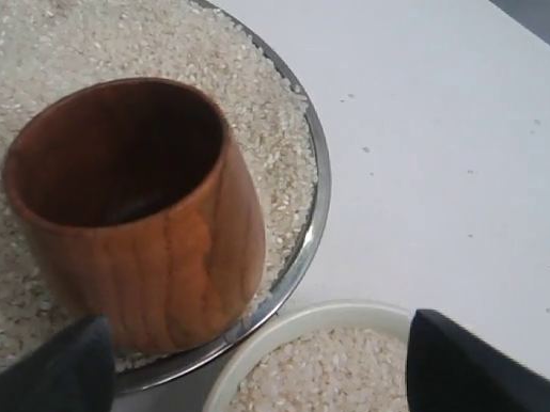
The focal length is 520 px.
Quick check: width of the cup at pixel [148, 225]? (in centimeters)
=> About 6.6 centimeters.
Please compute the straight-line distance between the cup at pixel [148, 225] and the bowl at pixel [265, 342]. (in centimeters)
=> About 7.6 centimeters.
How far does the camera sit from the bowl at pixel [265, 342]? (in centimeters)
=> About 18.9 centimeters.
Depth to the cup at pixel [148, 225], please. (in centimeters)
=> About 13.3 centimeters.
